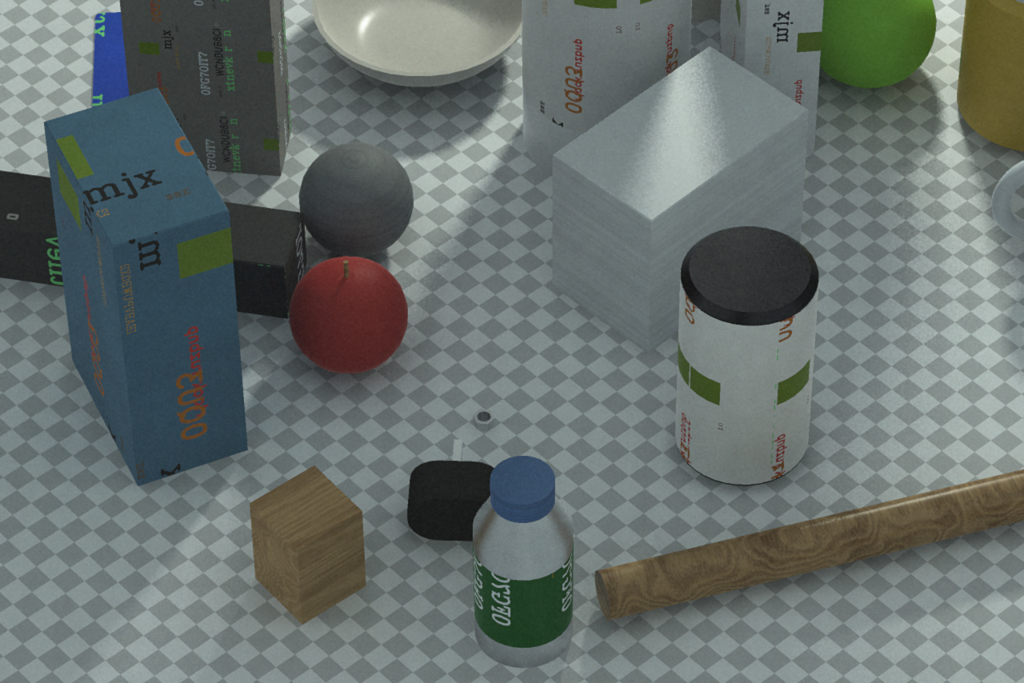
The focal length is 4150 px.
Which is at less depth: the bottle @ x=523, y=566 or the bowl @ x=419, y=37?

bottle

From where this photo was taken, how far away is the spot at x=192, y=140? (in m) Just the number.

2.19

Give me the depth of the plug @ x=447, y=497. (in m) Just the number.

2.00

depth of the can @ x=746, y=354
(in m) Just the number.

1.97

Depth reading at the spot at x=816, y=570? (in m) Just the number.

2.01

